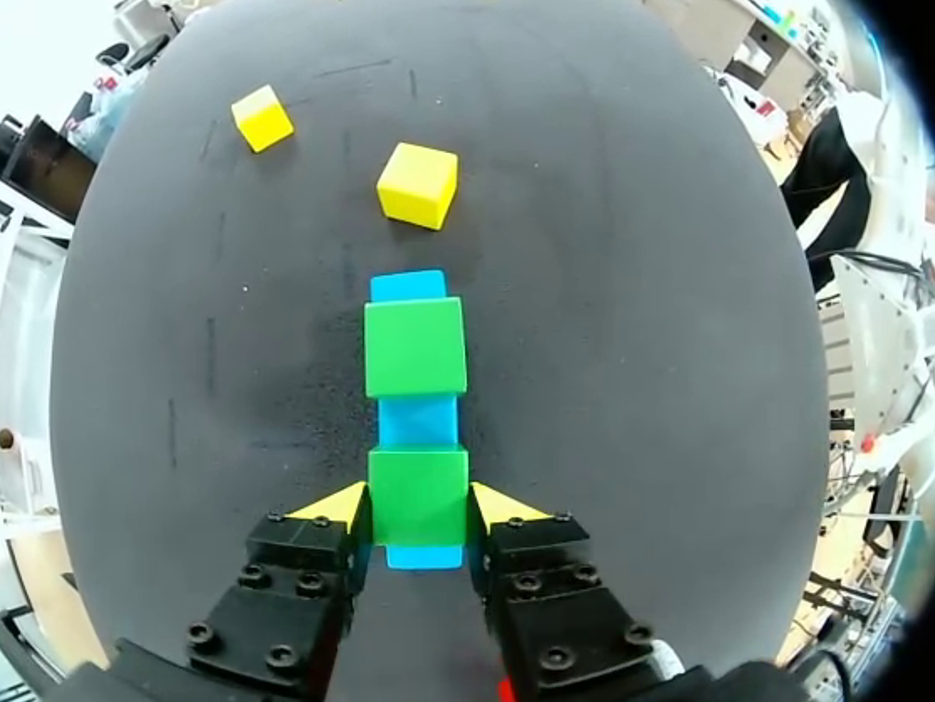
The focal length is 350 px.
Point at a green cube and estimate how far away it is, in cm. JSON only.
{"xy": [413, 338], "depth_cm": 10.8}
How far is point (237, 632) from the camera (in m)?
0.046
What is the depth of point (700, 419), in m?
0.150
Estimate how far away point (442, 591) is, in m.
0.147
